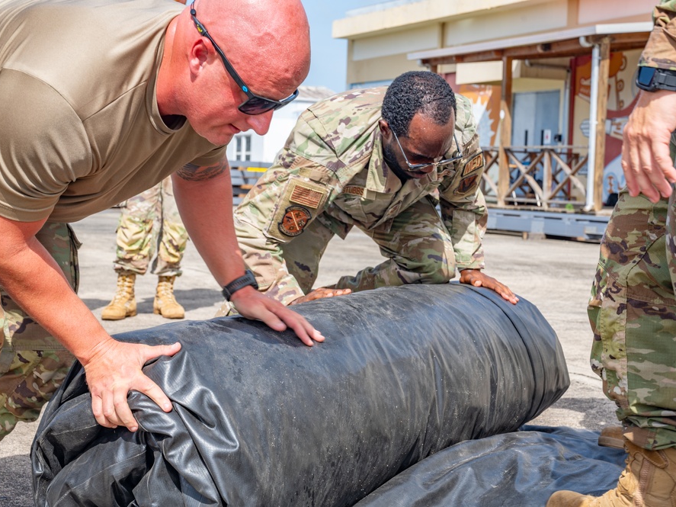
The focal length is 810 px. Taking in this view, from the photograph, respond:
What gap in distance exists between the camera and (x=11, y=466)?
2710mm

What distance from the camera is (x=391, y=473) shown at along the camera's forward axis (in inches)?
89.6

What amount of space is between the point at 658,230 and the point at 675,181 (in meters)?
0.37

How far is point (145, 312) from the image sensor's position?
5.57 m

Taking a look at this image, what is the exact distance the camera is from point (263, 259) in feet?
10.1

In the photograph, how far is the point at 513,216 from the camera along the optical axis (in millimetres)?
13042

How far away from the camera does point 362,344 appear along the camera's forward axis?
86.8 inches

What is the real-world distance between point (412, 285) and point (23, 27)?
5.30 ft

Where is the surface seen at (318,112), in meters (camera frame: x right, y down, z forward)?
(-0.08, -0.59, 3.41)

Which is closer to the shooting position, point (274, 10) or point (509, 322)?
point (274, 10)

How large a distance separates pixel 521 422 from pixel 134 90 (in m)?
1.86

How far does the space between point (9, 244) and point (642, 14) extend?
13395 mm

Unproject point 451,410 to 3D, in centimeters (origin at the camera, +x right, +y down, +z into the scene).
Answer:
(34, 47, 245)

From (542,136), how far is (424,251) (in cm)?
1272

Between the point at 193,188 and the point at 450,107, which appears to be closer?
the point at 193,188

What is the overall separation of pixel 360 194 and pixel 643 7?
458 inches

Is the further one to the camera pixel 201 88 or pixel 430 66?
pixel 430 66

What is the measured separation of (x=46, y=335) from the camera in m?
2.29

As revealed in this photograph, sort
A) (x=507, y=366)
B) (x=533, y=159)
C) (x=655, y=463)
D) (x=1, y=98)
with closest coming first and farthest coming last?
(x=1, y=98) < (x=655, y=463) < (x=507, y=366) < (x=533, y=159)

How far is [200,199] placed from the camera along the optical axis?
89.1 inches

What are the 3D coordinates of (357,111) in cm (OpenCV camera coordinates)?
(8, -60, 340)

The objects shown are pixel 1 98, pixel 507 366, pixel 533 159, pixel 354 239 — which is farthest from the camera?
pixel 533 159

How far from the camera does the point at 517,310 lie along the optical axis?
118 inches
